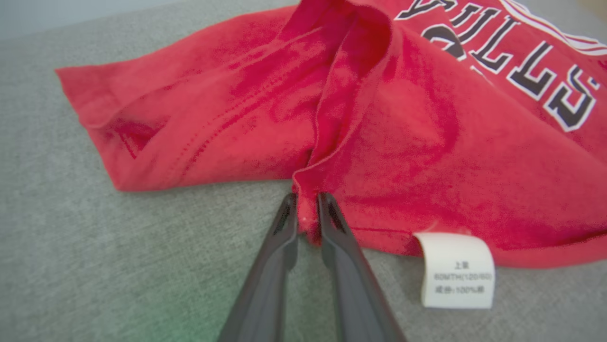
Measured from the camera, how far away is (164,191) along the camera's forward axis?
0.09 m

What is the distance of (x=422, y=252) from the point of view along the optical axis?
0.09 metres

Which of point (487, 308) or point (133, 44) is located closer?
point (487, 308)

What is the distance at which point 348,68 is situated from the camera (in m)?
0.10

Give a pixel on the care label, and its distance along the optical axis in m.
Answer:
(456, 269), 0.079 m

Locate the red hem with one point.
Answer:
(306, 223)

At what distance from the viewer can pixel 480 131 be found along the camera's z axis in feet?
0.30

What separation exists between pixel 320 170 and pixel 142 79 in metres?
0.09

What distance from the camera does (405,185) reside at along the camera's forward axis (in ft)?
0.30

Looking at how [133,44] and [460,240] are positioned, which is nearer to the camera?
[460,240]

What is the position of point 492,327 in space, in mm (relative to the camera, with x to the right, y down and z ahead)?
(73, 62, 83)

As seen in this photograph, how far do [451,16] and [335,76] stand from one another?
6.00 inches

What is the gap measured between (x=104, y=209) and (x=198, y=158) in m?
0.04

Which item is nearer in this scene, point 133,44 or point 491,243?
point 491,243

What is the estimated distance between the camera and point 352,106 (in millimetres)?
99

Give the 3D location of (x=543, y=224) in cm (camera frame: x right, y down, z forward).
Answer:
(10.1, 2.5, 9.1)

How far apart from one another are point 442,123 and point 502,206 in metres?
0.04

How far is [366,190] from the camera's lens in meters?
0.09

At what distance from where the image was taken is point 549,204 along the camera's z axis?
0.295 ft
